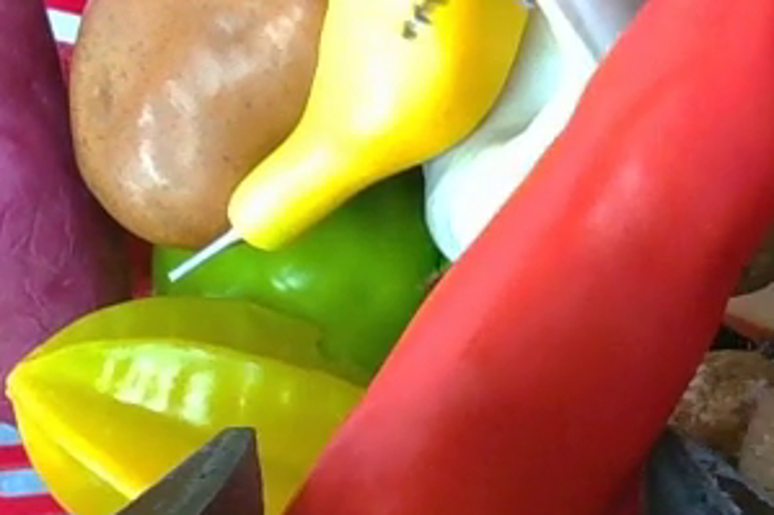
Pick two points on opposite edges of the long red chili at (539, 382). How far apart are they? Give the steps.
Actual size ≈ 3.1 cm
Endpoints: (414, 317), (653, 441)
Size in the image = √((653 - 414)² + (441 - 317)²) = 269 px
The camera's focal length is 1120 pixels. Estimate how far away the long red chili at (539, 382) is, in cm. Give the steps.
Depth = focal length · actual size / size in the image = 1120 · 3.1 / 269 = 12.9 cm
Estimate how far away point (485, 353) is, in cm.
12.4
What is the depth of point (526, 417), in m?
0.123
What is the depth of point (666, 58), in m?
0.124
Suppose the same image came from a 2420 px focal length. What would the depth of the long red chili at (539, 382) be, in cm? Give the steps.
Depth = focal length · actual size / size in the image = 2420 · 3.1 / 269 = 27.9 cm
